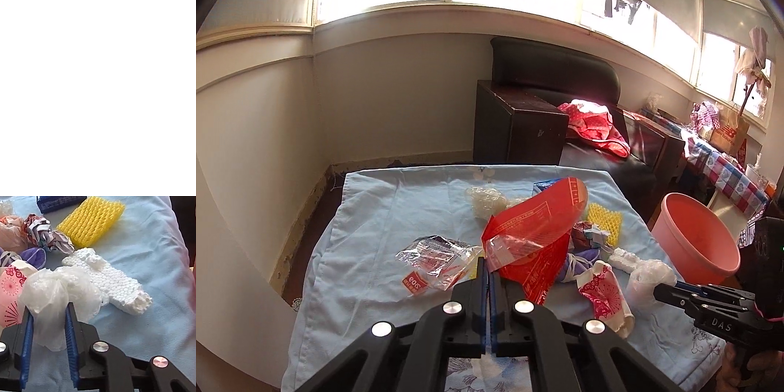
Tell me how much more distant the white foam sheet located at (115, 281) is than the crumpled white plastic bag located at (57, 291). 59mm.
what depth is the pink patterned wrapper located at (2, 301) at 149mm.
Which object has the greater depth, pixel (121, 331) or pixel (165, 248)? Pixel (165, 248).
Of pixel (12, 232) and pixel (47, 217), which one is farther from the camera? Pixel (47, 217).
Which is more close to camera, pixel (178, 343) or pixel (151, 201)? Pixel (178, 343).
